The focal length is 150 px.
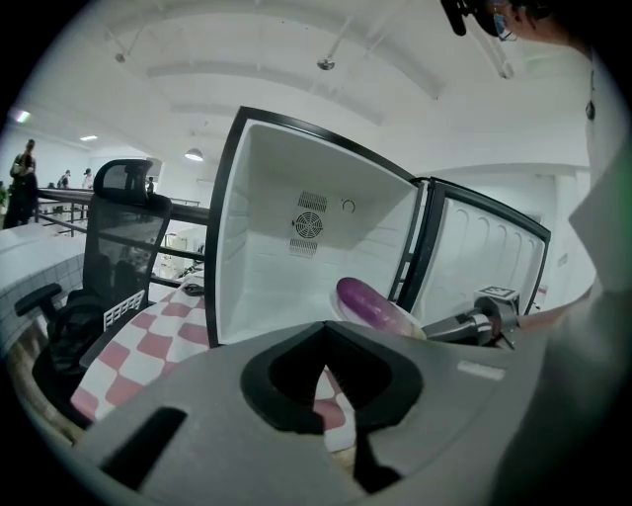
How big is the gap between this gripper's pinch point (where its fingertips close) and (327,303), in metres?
0.437

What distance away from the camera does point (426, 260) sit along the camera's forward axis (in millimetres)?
286

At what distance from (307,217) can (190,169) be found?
547.9 centimetres

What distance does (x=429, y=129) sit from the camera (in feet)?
5.548

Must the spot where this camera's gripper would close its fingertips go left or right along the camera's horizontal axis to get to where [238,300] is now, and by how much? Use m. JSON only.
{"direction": "left", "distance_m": 0.241}

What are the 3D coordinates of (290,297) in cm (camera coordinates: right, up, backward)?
(-9.6, -16.0, -49.9)

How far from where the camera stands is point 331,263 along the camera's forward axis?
528mm

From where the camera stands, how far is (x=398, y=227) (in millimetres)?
350

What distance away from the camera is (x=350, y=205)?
49.7cm

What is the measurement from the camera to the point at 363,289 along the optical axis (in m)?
0.224

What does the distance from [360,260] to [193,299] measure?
589mm

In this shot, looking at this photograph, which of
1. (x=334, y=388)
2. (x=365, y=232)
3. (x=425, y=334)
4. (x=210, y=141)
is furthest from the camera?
(x=210, y=141)

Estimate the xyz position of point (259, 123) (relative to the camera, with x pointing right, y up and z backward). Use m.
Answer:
(-0.097, 0.211, -0.189)

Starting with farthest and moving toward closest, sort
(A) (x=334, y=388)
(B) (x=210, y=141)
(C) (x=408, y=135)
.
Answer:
(B) (x=210, y=141)
(C) (x=408, y=135)
(A) (x=334, y=388)

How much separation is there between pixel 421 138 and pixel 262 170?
2939 mm

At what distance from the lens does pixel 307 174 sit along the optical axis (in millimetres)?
363

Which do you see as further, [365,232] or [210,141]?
[210,141]

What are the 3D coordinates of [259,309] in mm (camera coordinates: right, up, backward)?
(-170, -166, -395)

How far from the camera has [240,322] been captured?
32.3cm

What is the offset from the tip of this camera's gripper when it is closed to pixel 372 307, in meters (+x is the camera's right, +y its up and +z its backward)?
(0.070, -0.027, -0.090)

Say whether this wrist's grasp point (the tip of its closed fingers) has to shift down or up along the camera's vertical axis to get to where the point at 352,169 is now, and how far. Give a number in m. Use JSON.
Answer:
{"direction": "up", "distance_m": 0.233}

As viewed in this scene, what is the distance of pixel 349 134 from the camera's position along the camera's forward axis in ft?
9.525

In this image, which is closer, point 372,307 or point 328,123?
point 372,307

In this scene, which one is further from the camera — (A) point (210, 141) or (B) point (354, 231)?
(A) point (210, 141)

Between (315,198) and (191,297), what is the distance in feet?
1.786

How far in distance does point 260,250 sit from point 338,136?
0.368 metres

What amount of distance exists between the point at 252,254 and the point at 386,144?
11.850 feet
